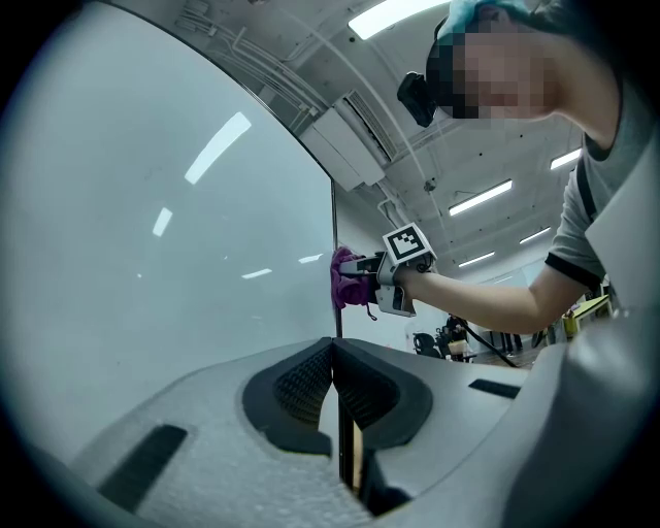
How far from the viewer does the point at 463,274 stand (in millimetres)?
4391

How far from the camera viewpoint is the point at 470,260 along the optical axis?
13.493 feet

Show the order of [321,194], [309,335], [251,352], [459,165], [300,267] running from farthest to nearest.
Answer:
[459,165] > [321,194] > [300,267] > [309,335] > [251,352]

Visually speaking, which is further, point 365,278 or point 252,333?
point 365,278

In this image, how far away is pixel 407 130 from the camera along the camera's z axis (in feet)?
5.396

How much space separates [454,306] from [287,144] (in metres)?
0.548

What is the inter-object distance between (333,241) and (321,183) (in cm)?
20.9

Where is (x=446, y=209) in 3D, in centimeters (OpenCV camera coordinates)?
(270.8, -119.4, 307.5)

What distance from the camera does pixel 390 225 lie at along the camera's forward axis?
10.472 feet

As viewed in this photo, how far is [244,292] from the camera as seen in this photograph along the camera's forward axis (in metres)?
0.189

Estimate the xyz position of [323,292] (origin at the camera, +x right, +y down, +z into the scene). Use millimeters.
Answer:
(-14, 66, 323)

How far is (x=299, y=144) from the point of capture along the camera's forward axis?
1.390 ft

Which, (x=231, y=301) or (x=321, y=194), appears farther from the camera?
(x=321, y=194)

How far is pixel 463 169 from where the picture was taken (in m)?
2.103

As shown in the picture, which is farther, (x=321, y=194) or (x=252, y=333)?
(x=321, y=194)

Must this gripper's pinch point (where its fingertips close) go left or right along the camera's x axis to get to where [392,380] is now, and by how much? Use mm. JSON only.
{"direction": "right", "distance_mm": 20}

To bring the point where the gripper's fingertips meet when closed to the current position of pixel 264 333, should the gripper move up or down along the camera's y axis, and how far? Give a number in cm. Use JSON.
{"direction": "down", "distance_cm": 4.7}

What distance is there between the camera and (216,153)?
18.6 centimetres

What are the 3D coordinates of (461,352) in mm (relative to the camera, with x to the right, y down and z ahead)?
(2728, 1905, 2401)

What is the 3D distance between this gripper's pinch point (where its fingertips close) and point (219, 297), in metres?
0.147

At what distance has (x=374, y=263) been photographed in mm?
304

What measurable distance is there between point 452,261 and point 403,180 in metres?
3.919

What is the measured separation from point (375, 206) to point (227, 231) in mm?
3004

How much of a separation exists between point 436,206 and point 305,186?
2695 millimetres

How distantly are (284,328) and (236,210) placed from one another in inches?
7.52

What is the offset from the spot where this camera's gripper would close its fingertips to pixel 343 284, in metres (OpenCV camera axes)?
(0.021, -0.005, 0.212)

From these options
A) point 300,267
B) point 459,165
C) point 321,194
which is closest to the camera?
point 300,267
